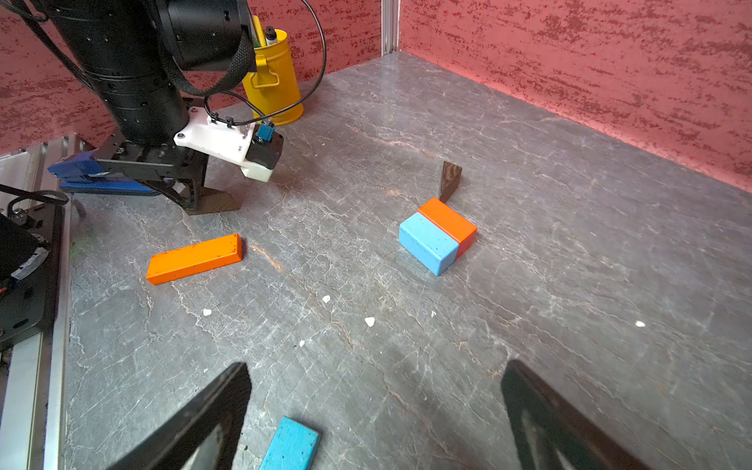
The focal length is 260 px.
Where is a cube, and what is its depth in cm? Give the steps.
Position in the image: (424, 239)
Opposite edges: (415, 256), (439, 228)
Size in pixels = √((439 − 415)² + (256 − 228)²) = 37 px
True size ≈ 3.7 cm
Distance = focal length × true size ÷ size in pixels = 260 × 3.7 ÷ 37 = 26.0 cm
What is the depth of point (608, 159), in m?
0.38
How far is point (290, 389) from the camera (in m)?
0.21
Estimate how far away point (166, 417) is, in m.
0.20
